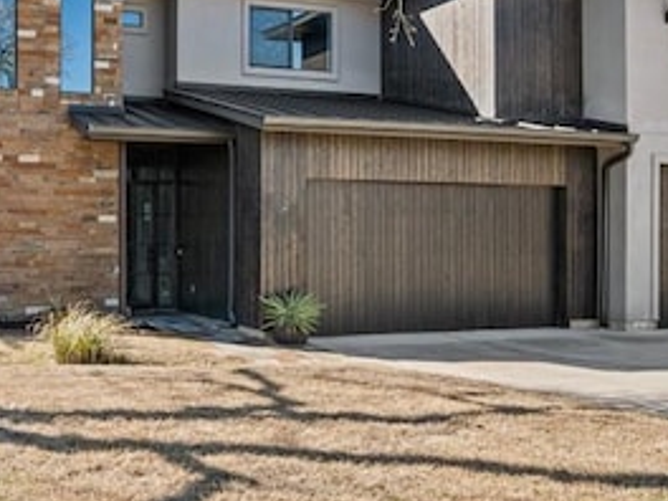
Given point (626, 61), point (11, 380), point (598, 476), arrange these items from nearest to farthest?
point (598, 476)
point (11, 380)
point (626, 61)

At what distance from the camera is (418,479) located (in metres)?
5.08

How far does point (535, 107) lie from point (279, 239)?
4882mm

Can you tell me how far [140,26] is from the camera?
1426 cm

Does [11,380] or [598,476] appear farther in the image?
[11,380]

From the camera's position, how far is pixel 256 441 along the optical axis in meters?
5.77

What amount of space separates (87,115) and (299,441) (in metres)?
7.86

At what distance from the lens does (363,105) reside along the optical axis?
47.5 ft

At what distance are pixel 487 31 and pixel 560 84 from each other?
147 centimetres

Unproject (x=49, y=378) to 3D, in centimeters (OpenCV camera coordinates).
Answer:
(-248, 111, 771)

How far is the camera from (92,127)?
1169 centimetres

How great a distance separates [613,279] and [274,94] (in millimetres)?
5743

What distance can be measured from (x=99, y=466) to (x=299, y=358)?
185 inches

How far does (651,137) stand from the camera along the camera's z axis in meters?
13.8

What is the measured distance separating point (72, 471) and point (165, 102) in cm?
984

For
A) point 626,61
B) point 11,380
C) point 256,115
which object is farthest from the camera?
point 626,61

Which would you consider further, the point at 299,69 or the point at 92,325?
the point at 299,69

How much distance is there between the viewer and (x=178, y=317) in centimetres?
1315

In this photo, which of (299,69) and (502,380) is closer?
(502,380)

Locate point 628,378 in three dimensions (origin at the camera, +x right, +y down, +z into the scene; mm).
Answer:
(2778, 1199, 9286)

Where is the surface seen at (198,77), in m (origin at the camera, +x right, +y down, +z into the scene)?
(-2.17, -2.76, 14.08)

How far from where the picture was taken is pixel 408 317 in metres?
12.6

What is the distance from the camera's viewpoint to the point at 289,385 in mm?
7798
